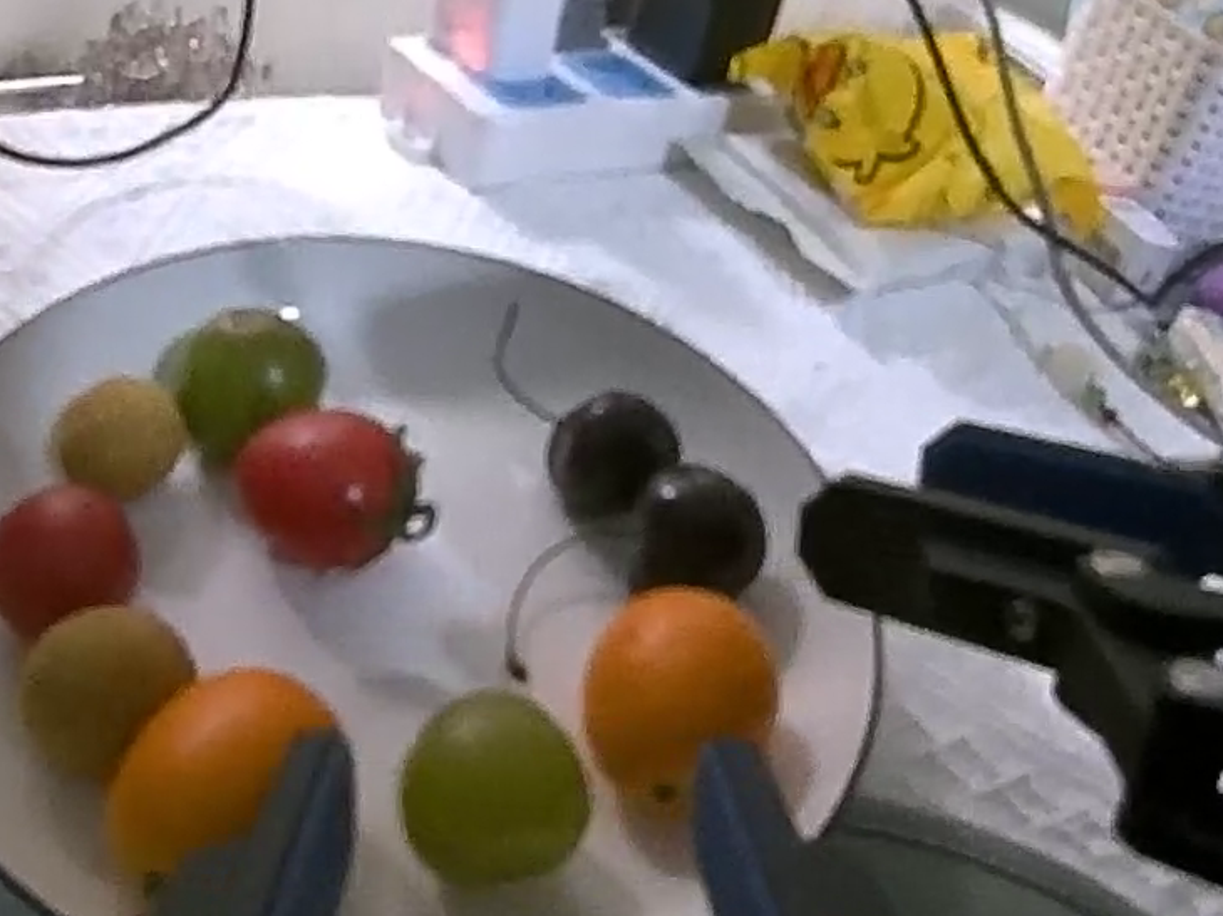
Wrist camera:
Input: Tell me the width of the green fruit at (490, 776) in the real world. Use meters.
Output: 0.027 metres.
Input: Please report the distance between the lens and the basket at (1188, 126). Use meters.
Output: 0.338 metres.
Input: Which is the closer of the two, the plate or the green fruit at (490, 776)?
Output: The green fruit.
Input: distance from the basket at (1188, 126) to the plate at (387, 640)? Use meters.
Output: 0.386 metres.
